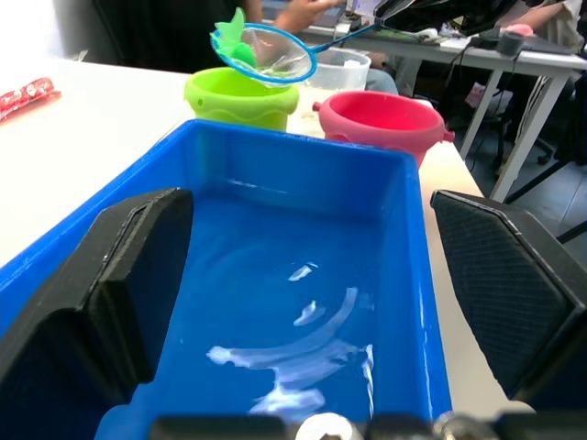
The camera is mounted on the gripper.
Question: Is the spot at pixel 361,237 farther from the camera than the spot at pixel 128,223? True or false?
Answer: true

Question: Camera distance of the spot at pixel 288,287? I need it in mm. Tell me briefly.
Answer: 241 millimeters from the camera.

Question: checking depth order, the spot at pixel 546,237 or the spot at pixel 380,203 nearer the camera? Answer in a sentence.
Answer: I'd say the spot at pixel 546,237.

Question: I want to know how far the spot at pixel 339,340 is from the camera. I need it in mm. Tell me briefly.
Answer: Somewhere near 209 millimeters.

